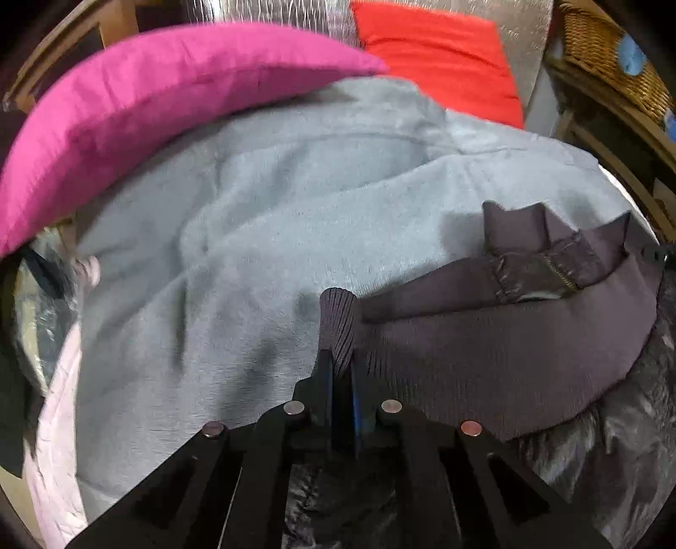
> Compare the depth of the spot at pixel (311, 73) and the spot at pixel (399, 107). Which is farther? Answer in JSON.
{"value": "spot at pixel (399, 107)"}
> Estimate the distance from the camera to the spot at pixel (340, 168). (in centimetres) Round it. Answer in JSON.
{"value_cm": 24}
> Tell me how far into the scene the spot at pixel (478, 406) sits, measured from the camera. (in centimetres) Round it. Answer in JSON.
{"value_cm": 11}
> distance camera the spot at pixel (190, 106)
(in centimetres) Round it. Answer in JSON.
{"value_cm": 14}
> Need depth of the spot at pixel (501, 154) from the camera. (in centimetres) Round it. Answer in JSON.
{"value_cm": 29}
> Using depth, how far is the spot at pixel (190, 106) from the spot at pixel (501, 154) in centimetres? Round it. Answer in JSON.
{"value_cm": 39}
> How far does the spot at pixel (495, 129) lie from the point of view of this shot in centimetres? Round it. Answer in JSON.
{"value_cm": 33}
